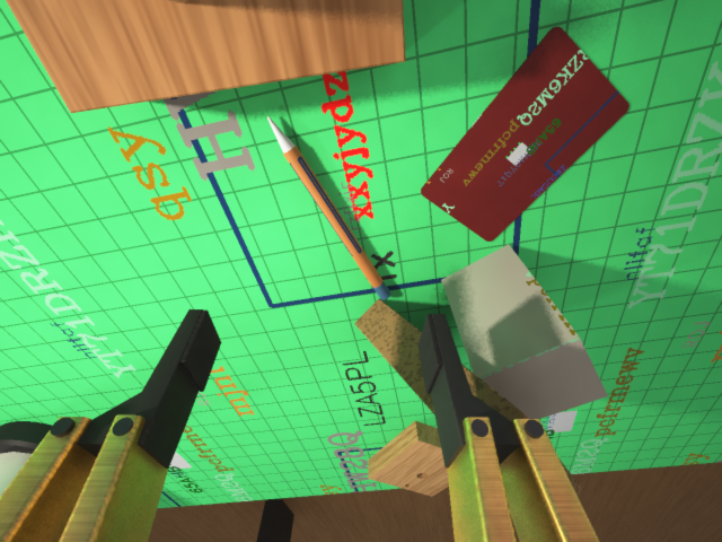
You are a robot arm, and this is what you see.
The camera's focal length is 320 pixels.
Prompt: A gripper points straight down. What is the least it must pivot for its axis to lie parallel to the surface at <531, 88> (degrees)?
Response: 90°

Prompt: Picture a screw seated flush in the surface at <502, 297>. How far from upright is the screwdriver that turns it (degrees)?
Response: 90°

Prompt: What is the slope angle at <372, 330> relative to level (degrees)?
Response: 90°

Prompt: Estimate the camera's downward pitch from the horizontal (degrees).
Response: 56°

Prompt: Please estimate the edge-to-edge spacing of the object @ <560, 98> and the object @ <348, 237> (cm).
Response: 4.3 cm

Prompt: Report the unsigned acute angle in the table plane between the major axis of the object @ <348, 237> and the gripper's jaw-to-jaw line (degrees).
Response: 58°

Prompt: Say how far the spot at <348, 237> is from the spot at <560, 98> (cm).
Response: 11.8 cm

